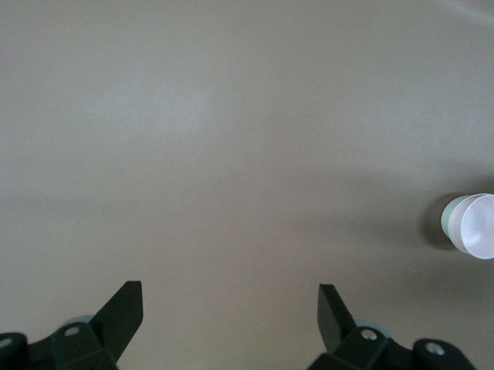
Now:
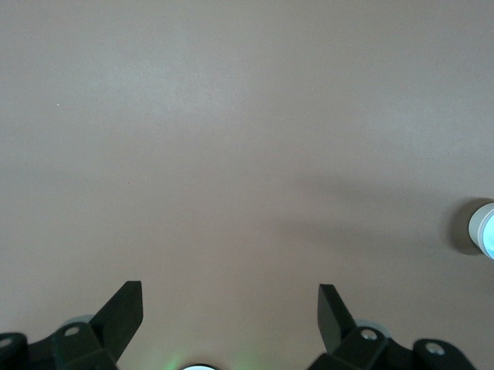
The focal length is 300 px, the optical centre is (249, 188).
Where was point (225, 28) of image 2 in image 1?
[180, 50]
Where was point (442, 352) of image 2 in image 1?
on the gripper
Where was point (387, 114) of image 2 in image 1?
[348, 117]
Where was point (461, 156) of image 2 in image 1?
[425, 151]
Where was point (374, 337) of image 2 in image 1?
on the gripper
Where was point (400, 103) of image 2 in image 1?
[358, 106]
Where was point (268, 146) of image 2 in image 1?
[234, 160]
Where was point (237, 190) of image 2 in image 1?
[209, 205]
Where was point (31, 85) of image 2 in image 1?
[2, 122]
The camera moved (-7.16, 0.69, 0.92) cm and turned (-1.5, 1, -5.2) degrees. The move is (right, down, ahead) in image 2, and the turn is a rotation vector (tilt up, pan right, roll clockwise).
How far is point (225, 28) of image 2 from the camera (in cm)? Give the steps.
Same point in image 1: (180, 50)
Lens distortion: small
With the camera's turn undone = (180, 50) rotated by (1.5, -1, 5.2) degrees = (187, 34)
Parallax in x = 187 - 225 = -38 px
Pixels from centre = 187 - 249 = -62 px
Depth = (focal length * move right - pixels from centre * move ahead) / parallax = (300 * (-7.16) - (-62) * 0.92) / (-38) = (-2148 - (-57.04)) / (-38) = -2090.96 / (-38) = 55.0 cm
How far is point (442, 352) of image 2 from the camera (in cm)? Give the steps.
Same point in image 1: it moves with the camera, so can't triangulate
Estimated depth ~ 9.5 cm
